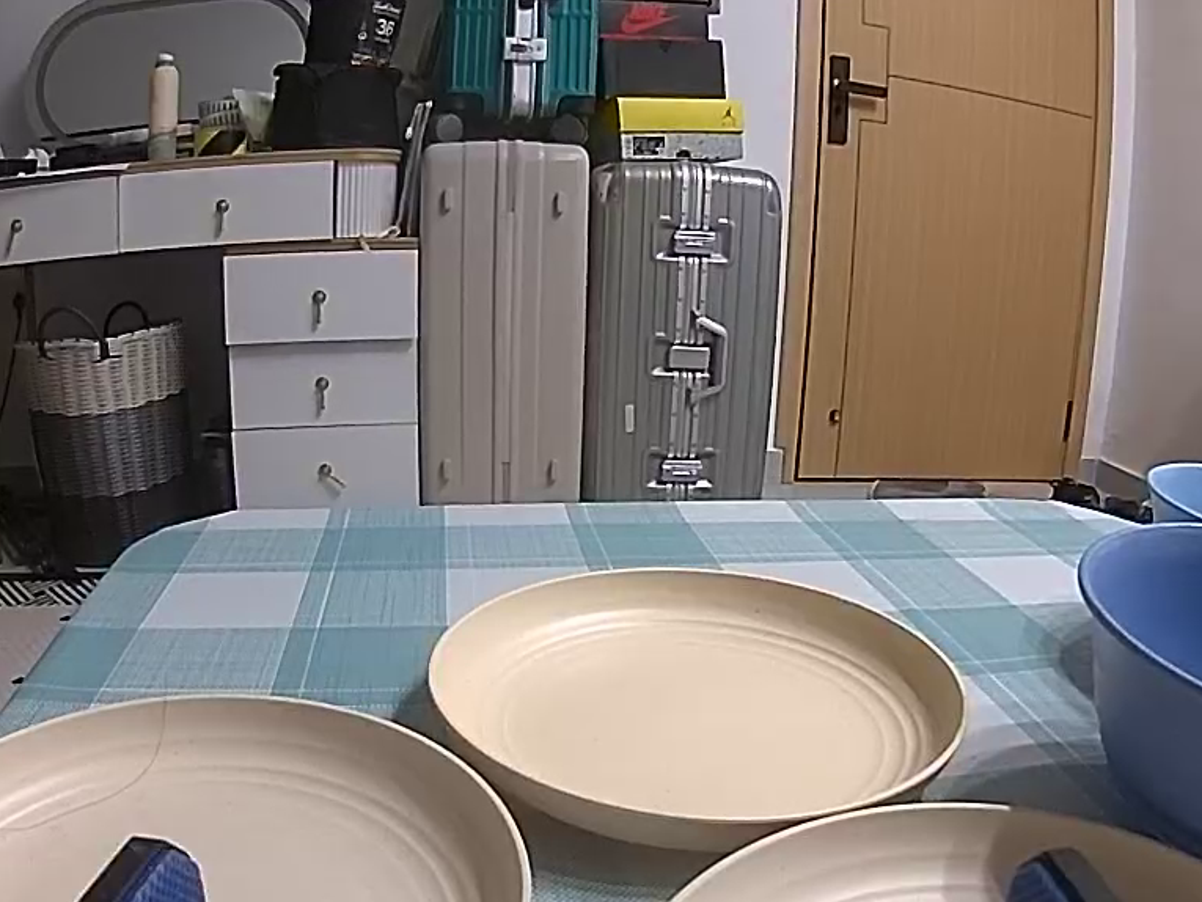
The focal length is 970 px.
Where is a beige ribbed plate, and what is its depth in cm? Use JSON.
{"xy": [646, 706], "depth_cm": 44.9}
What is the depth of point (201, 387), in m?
2.150
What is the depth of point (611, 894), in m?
0.326
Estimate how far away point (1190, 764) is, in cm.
28.5
